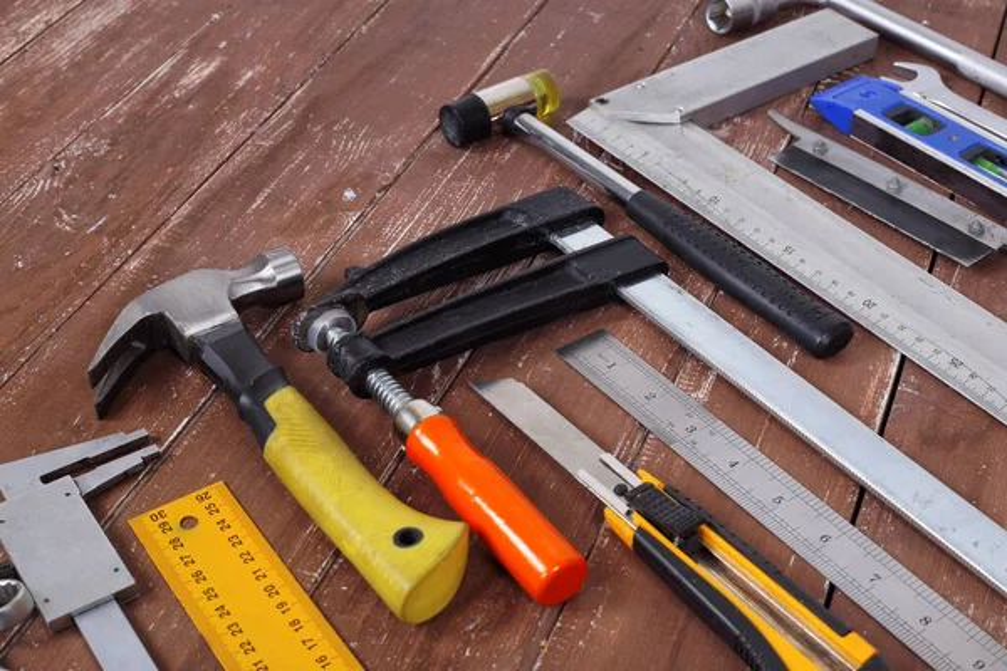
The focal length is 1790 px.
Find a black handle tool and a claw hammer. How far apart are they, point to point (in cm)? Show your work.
Black handle tool: pixel (665, 223), depth ≈ 84.0 cm
Claw hammer: pixel (289, 426), depth ≈ 72.8 cm
Difference across the image ≈ 18.6 cm
Depth difference = 84.0 - 72.8 = 11.2 cm
Straight-line distance = √(difference across the image² + depth difference²) = √(18.6² + 11.2²) = 21.7 cm
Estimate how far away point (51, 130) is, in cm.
94.0
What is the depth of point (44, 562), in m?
0.706
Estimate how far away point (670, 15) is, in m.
1.030
